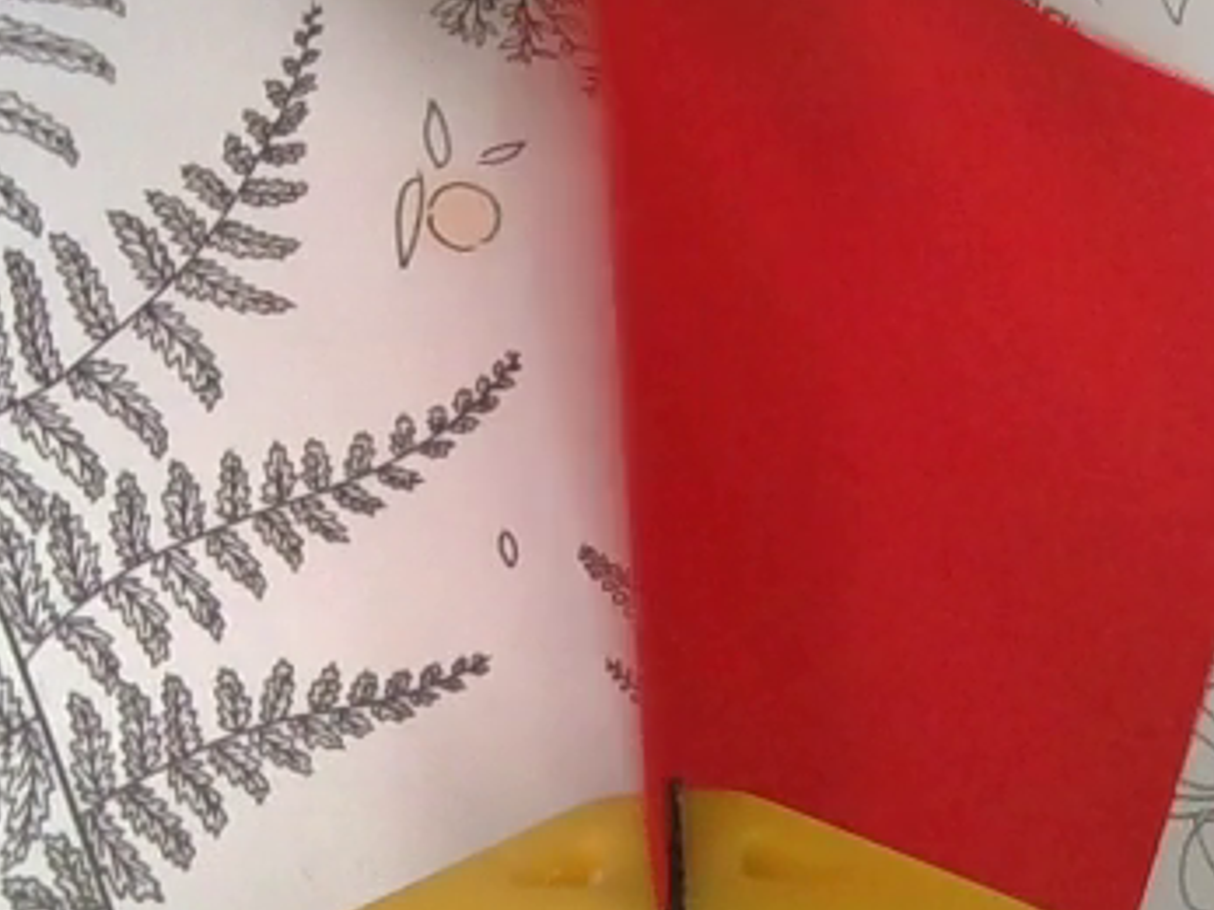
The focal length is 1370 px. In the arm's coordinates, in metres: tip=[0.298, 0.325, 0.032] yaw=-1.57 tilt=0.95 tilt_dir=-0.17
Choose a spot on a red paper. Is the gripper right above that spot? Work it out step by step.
Red paper: at (939, 383)
Spot straight below the gripper: (618, 892)
Gap right in the image ≈ 0.031 m
Gap up in the image ≈ 0.047 m
Image right, in the arm's axes = (cos(yaw), sin(yaw)) = (cos(-1.57), sin(-1.57)) = (0.001, -1.000)
Image up, in the arm's axes = (-sin(yaw), cos(yaw)) = (1.000, 0.001)
Move = gap right × image right + gap up × image up = 0.031 × (0.001, -1.000) + 0.047 × (1.000, 0.001) = (0.047, -0.031) m
Goal = tip + move = (0.298, 0.325) + (0.047, -0.031) = (0.345, 0.294) m
Length of the move = √(0.047² + (-0.031)²) = 0.056 m
Lined up (within 0.02 m)? 0.056 ≥ 0.02, so no
